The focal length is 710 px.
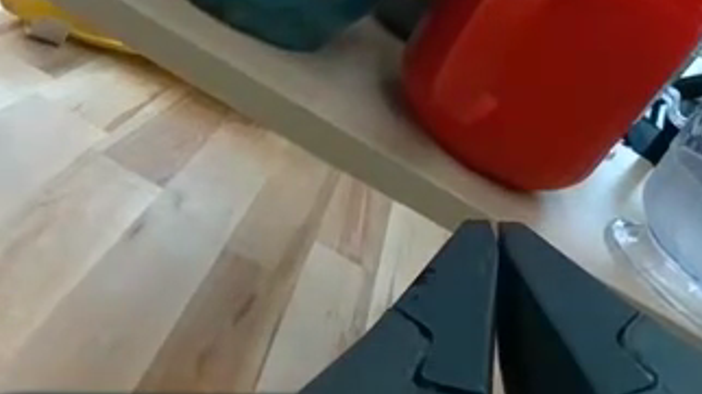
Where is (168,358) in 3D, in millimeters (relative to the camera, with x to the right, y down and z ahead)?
(-75, 67, 314)

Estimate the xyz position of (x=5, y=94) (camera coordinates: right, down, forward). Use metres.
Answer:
(-0.184, -0.056, 0.401)

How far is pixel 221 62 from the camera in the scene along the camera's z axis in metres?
0.203

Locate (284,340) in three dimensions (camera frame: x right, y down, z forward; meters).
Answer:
(-0.031, 0.069, 0.359)

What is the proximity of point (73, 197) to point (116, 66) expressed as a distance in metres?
0.152

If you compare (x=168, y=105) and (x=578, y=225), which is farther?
(x=168, y=105)

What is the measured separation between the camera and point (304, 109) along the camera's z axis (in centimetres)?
20.8

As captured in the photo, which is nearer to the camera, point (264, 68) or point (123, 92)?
point (264, 68)

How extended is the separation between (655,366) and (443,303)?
0.074 ft

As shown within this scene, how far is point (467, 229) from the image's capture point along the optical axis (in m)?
0.100

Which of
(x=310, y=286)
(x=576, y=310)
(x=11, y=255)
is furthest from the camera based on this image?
(x=310, y=286)

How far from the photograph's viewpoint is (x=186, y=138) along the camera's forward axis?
1.518 ft

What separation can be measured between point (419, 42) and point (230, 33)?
0.065 meters

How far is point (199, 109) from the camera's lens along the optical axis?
0.499 meters

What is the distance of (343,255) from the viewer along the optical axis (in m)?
0.447

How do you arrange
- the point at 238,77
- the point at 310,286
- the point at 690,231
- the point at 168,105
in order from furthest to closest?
the point at 168,105 → the point at 310,286 → the point at 690,231 → the point at 238,77

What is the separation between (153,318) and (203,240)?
0.226ft

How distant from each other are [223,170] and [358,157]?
0.251m

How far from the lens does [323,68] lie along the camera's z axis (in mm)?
238

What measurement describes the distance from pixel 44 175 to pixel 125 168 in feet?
0.153

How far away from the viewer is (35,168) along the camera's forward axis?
0.367m

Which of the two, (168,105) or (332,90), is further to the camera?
(168,105)

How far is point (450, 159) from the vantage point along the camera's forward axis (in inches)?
9.29
